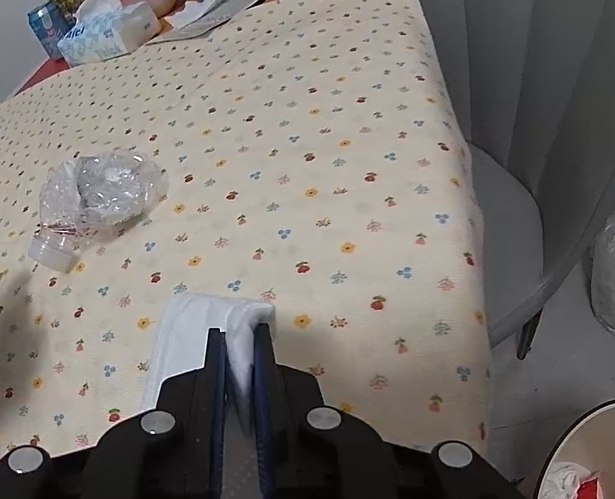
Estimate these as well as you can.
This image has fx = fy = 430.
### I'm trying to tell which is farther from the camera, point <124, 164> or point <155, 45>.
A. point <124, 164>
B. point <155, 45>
B. point <155, 45>

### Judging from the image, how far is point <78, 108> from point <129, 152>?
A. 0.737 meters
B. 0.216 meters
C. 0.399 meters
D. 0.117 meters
B. 0.216 meters

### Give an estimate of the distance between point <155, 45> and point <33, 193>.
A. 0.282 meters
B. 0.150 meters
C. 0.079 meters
A. 0.282 meters

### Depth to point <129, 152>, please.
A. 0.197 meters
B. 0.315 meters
B. 0.315 meters

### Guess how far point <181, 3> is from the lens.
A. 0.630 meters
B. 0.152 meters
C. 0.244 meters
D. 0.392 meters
A. 0.630 meters

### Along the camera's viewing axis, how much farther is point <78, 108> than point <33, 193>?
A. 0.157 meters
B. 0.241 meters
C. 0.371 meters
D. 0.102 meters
D. 0.102 meters

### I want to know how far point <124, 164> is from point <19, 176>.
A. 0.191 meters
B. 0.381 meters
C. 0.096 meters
A. 0.191 meters

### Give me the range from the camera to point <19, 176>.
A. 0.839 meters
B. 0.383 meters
B. 0.383 meters

